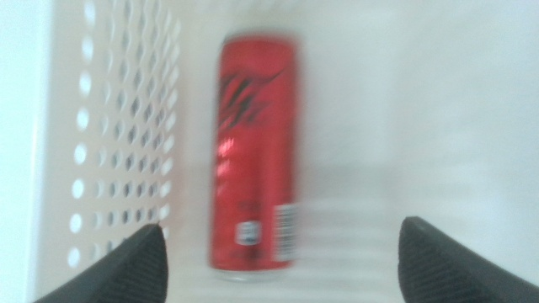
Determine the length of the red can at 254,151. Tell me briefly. around 12.7 cm
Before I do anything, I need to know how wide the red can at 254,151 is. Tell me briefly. Best guess: 4.4 cm.
